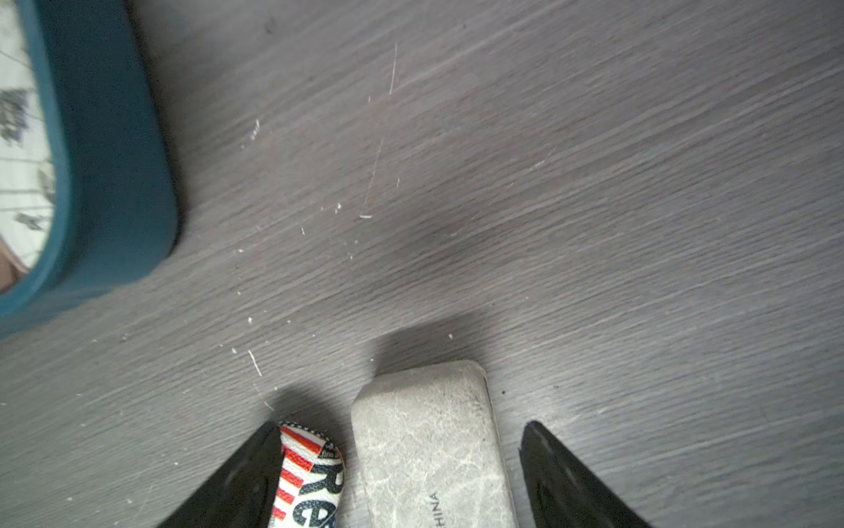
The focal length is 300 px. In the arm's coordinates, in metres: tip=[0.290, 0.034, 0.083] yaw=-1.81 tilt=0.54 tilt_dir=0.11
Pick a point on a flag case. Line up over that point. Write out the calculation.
Flag case: at (310, 471)
Spot straight below the gripper: (426, 390)
Error right in the image ≈ -0.060 m
Error up in the image ≈ -0.045 m
Image right, in the arm's axes = (cos(yaw), sin(yaw)) = (cos(-1.81), sin(-1.81)) = (-0.237, -0.972)
Image up, in the arm's axes = (-sin(yaw), cos(yaw)) = (0.972, -0.237)
Move = error right × image right + error up × image up = -0.060 × (-0.237, -0.972) + (-0.045) × (0.972, -0.237) = (-0.030, 0.069) m
New position = tip + move = (0.290, 0.034) + (-0.030, 0.069) = (0.260, 0.103) m
Distance to move = √((-0.030)² + 0.069²) = 0.075 m
Lined up to begin with (within 0.02 m)? 0.075 ≥ 0.02, so no
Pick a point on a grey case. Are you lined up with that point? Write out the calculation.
Grey case: at (430, 458)
Spot straight below the gripper: (426, 390)
Error right in the image ≈ 0.002 m
Error up in the image ≈ -0.028 m
Image right, in the arm's axes = (cos(yaw), sin(yaw)) = (cos(-1.81), sin(-1.81)) = (-0.237, -0.972)
Image up, in the arm's axes = (-sin(yaw), cos(yaw)) = (0.972, -0.237)
Move = error right × image right + error up × image up = 0.002 × (-0.237, -0.972) + (-0.028) × (0.972, -0.237) = (-0.028, 0.005) m
New position = tip + move = (0.290, 0.034) + (-0.028, 0.005) = (0.262, 0.039) m
Distance to move = √((-0.028)² + 0.005²) = 0.028 m
Lined up (within 0.02 m)? 0.028 ≥ 0.02, so no
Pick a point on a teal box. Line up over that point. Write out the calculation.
Teal box: at (114, 182)
Spot straight below the gripper: (426, 390)
Error right in the image ≈ -0.147 m
Error up in the image ≈ 0.089 m
Image right, in the arm's axes = (cos(yaw), sin(yaw)) = (cos(-1.81), sin(-1.81)) = (-0.237, -0.972)
Image up, in the arm's axes = (-sin(yaw), cos(yaw)) = (0.972, -0.237)
Move = error right × image right + error up × image up = -0.147 × (-0.237, -0.972) + 0.089 × (0.972, -0.237) = (0.121, 0.122) m
New position = tip + move = (0.290, 0.034) + (0.121, 0.122) = (0.411, 0.156) m
Distance to move = √(0.121² + 0.122²) = 0.172 m
Lined up to begin with (within 0.02 m)? 0.172 ≥ 0.02, so no
